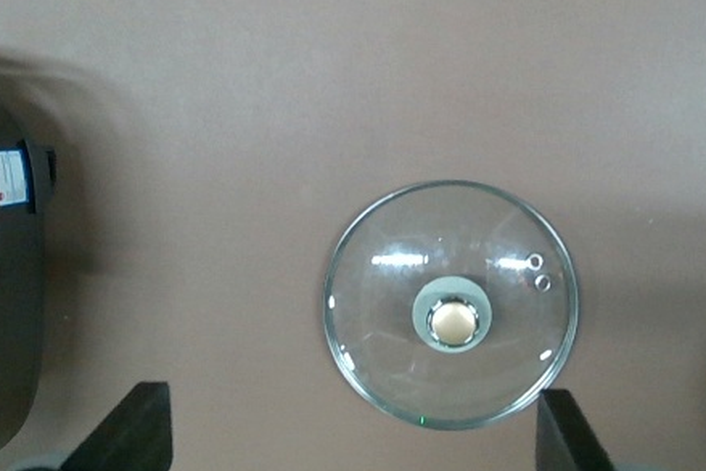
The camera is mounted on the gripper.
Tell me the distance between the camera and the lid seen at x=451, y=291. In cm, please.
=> Approximately 54.8 centimeters.
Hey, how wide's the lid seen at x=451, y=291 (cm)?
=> Approximately 23.7 centimeters.
